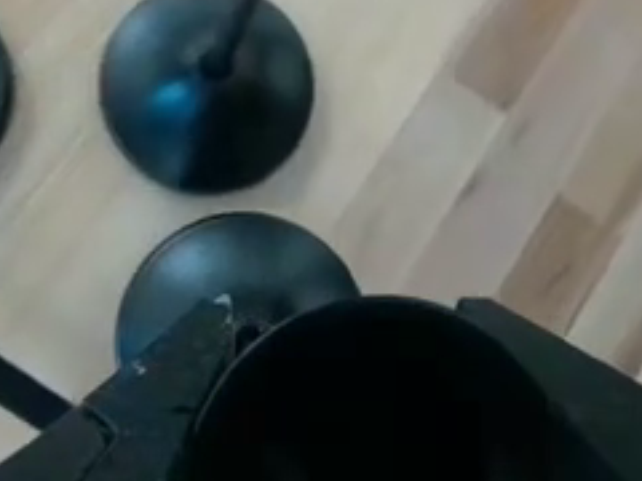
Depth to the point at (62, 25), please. 10.6 in.
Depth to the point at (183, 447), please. 2.8 in.
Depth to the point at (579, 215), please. 18.4 in.
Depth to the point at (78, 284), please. 10.5 in.
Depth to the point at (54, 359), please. 10.4 in.
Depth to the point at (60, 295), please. 10.5 in.
